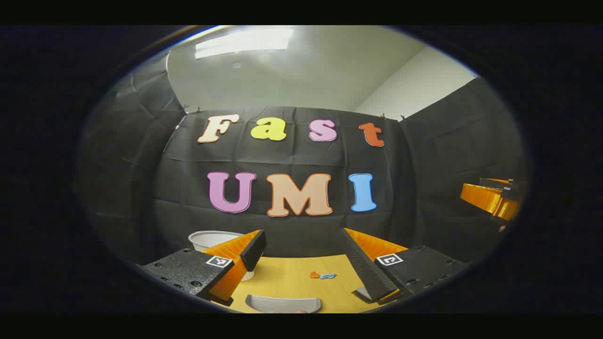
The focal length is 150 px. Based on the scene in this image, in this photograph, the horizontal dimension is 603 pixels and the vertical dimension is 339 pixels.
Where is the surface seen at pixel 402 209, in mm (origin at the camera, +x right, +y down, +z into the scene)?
(501, 205, 597)

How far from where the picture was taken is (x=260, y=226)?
0.508 metres

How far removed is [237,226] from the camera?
0.499m

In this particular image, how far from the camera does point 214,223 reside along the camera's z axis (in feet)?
1.608

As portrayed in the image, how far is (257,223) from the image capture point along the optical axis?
0.508 m

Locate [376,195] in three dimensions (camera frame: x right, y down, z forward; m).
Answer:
(0.327, 0.111, 0.588)

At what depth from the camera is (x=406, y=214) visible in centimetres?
59.4

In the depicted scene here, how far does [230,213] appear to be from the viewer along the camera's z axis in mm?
505

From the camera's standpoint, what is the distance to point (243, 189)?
52.6cm

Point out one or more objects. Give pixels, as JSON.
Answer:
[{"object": "dustpan", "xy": [282, 303]}, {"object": "desktop", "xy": [292, 278]}]

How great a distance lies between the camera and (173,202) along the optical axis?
479 millimetres
